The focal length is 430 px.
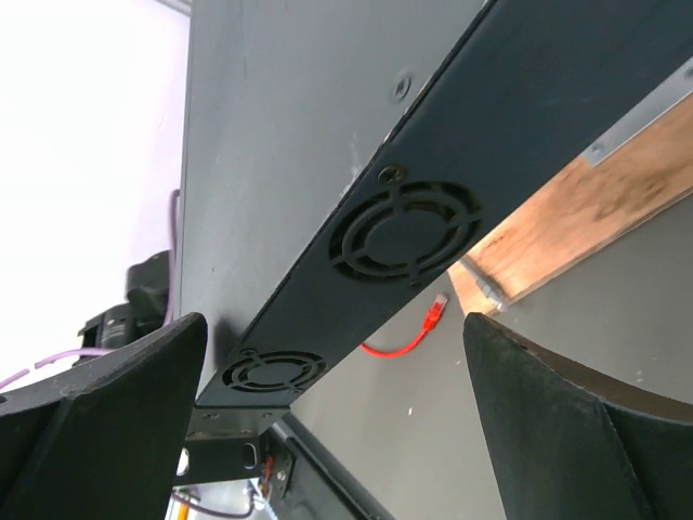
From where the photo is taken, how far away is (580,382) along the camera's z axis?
0.087 metres

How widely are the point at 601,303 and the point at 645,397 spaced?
0.297 metres

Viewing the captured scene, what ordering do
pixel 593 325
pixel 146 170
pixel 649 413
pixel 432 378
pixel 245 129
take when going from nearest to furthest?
1. pixel 649 413
2. pixel 245 129
3. pixel 593 325
4. pixel 432 378
5. pixel 146 170

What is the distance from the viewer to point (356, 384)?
57.9 centimetres

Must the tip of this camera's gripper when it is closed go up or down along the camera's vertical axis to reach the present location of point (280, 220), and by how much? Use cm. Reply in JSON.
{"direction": "up", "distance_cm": 3.2}

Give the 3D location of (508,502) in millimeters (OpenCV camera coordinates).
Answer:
(43, 63, 111)

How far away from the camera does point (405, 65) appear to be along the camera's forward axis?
7.4cm

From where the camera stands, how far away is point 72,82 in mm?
775

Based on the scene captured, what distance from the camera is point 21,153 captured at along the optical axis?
75.2cm

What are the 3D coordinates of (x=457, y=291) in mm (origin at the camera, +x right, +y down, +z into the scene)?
(118, 30, 451)

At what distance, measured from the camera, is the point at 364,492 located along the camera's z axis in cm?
52.8

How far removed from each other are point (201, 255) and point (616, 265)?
31.5cm

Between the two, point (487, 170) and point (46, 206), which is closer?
point (487, 170)

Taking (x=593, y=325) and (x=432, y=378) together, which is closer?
(x=593, y=325)

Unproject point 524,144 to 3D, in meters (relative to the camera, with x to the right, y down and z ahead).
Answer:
(0.035, -0.023, 0.082)

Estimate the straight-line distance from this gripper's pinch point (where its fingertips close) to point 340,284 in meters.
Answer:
0.040

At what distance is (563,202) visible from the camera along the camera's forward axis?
0.370 m

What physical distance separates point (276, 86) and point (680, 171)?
31.1 cm

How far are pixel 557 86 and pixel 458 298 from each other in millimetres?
403

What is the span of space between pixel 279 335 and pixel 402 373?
16.06 inches

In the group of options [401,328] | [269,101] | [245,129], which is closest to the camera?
[269,101]

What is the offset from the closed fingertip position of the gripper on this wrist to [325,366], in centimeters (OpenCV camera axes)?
(-0.4, 1.8, 0.7)

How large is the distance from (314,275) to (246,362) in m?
0.051

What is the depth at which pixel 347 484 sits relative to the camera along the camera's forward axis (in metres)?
0.558

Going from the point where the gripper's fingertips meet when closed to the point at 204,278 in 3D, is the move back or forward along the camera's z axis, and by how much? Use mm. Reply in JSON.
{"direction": "forward", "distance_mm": 27}

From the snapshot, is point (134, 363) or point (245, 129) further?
point (245, 129)

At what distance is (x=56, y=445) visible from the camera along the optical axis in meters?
0.070
